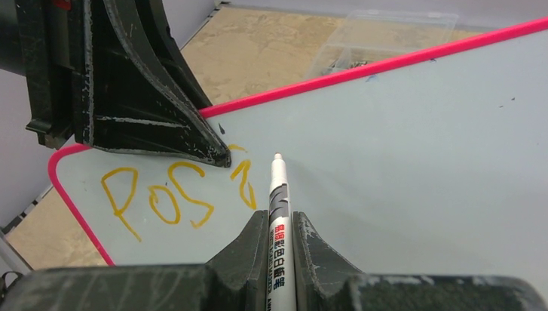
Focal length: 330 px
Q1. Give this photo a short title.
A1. Robot Gripper Writing on a Pink-Edged Board

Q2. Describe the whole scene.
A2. A gripper holds a white marker pointing up over a pale board with a bright pink edge. Orange-yellow handwriting is on the left part of the board, and another black gripper reaches in from the upper left to its edge. Behind the board are a tan, speckled surface and a clear plastic container.

Q3. What's the depth to the point at pixel (243, 186)? Roughly is fine.
A3. 21 centimeters.

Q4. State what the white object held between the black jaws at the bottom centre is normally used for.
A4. It looks like a marker pen, which is normally used for writing or drawing on a surface.

